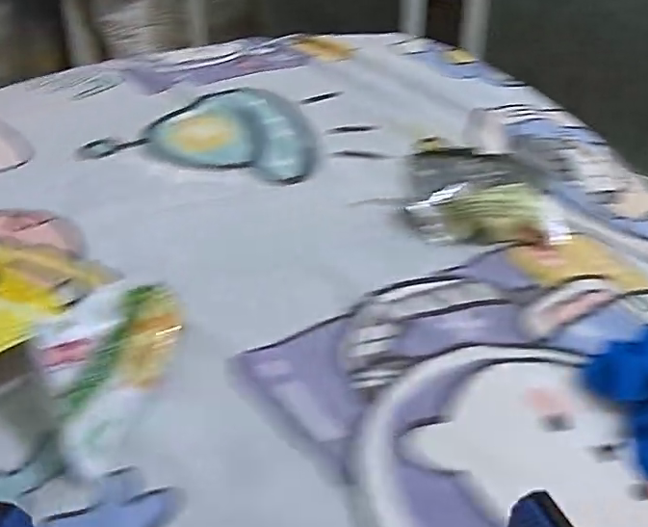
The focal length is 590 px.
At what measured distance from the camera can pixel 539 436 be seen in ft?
0.764

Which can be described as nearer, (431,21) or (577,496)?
(577,496)

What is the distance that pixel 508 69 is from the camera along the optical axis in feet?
4.135

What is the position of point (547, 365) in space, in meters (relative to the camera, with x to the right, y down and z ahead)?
(0.108, 0.046, 0.267)

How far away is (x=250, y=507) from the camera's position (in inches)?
7.90

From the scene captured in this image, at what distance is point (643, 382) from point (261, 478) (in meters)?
0.173

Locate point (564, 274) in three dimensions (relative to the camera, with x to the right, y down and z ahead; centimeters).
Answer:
(13.9, 0.3, 32.2)

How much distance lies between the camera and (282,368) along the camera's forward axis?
10.14 inches

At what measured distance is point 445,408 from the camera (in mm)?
243

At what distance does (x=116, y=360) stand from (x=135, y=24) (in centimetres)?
158.0

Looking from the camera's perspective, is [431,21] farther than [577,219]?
Yes

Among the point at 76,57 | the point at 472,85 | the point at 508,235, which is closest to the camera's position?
the point at 508,235

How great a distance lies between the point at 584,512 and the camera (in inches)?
7.97

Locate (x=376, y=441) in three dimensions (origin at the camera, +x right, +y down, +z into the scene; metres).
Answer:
(0.022, 0.071, 0.229)

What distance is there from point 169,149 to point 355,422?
27.0 cm

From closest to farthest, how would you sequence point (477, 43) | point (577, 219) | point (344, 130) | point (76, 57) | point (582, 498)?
point (582, 498) → point (577, 219) → point (344, 130) → point (477, 43) → point (76, 57)

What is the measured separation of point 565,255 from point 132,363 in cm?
25.2

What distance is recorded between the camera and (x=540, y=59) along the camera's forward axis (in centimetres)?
121.7

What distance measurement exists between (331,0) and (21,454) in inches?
53.03

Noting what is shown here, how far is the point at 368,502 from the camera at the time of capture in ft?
0.673

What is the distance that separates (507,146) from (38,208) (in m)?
0.348

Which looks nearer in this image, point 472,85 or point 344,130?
point 344,130

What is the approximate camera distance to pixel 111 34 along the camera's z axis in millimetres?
1591
